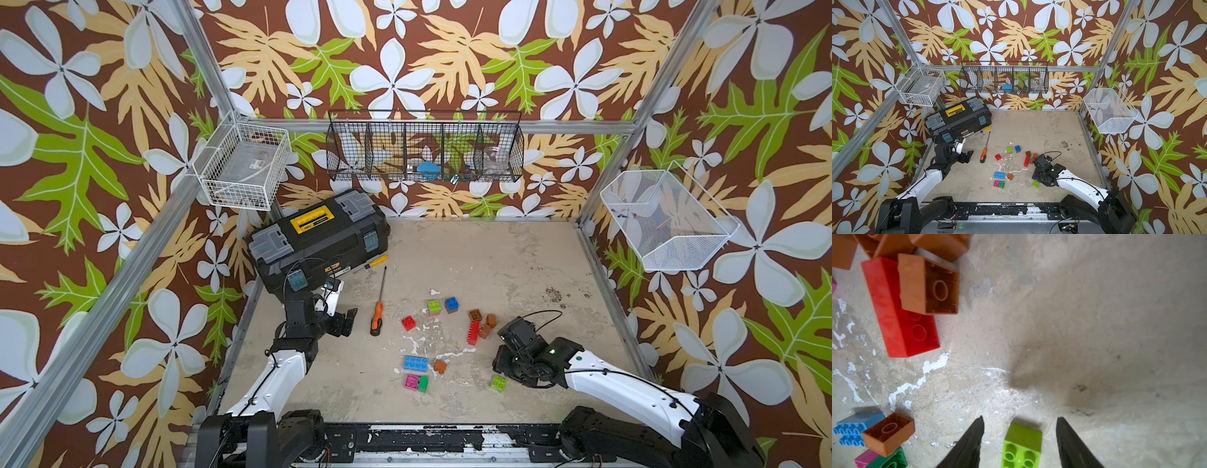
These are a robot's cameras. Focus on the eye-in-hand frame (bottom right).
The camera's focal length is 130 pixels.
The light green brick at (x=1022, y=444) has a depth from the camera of 10.9 centimeters.
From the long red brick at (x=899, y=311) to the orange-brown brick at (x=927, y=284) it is 2.9 centimeters.
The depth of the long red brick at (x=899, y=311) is 9.4 centimeters.
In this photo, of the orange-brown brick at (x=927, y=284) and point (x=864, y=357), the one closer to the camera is the orange-brown brick at (x=927, y=284).
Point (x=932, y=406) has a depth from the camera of 15.0 centimeters.
